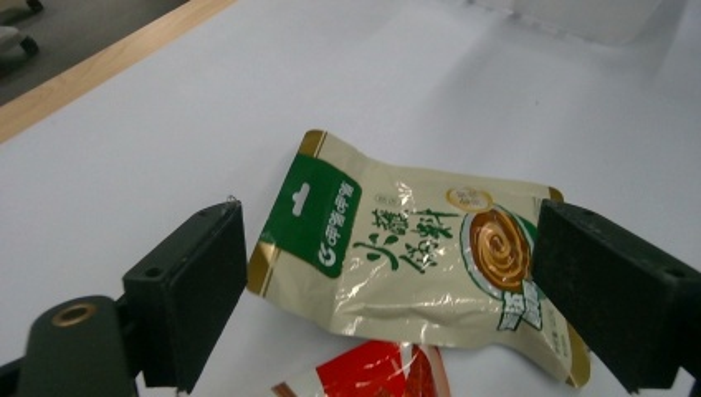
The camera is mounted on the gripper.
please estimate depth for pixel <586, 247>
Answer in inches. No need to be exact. Somewhere near 3 in.
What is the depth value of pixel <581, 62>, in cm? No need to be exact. Approximately 37 cm.
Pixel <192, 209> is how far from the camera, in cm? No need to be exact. Its depth is about 28 cm.
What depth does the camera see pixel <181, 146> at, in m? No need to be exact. Approximately 0.33 m.
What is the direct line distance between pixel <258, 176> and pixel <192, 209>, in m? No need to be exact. Just about 0.06 m.
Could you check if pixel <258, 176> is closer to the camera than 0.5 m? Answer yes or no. yes
